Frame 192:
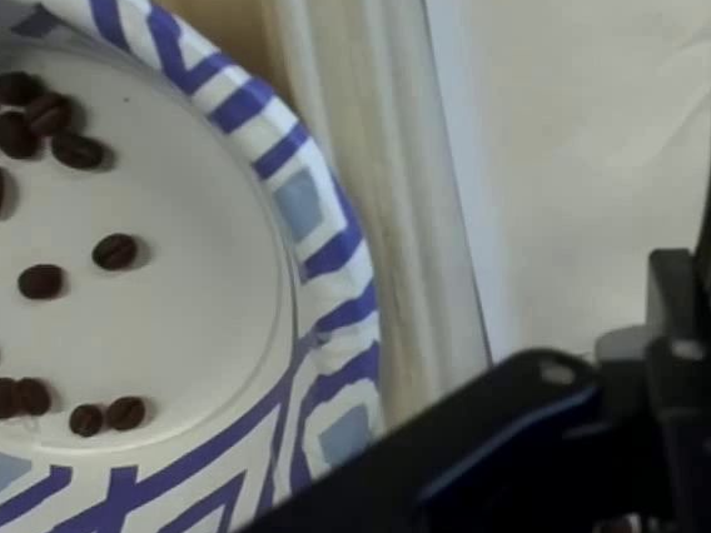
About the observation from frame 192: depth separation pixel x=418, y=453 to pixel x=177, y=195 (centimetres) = 10.7
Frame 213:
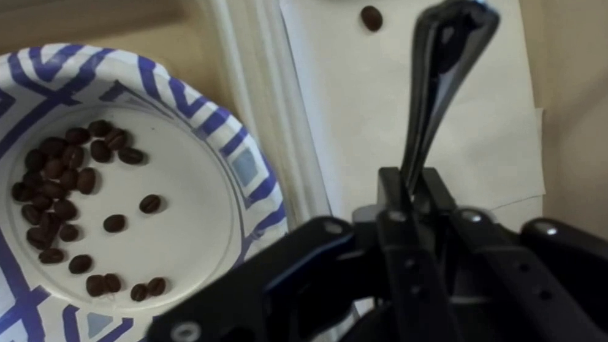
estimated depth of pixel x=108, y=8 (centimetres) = 18.5
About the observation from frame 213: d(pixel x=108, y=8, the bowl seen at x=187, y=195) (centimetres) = 8.6
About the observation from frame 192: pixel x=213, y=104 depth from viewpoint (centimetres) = 16.9
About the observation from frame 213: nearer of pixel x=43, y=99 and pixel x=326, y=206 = pixel x=43, y=99
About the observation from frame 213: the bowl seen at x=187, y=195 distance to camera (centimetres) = 21.3
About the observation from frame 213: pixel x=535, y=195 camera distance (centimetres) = 23.1
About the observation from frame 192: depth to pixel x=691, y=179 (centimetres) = 20.9
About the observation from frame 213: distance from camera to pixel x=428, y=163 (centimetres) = 22.4
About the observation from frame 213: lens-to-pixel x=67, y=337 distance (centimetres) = 22.7
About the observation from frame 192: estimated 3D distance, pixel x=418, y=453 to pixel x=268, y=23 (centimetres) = 12.4
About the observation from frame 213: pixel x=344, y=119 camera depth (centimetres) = 21.5
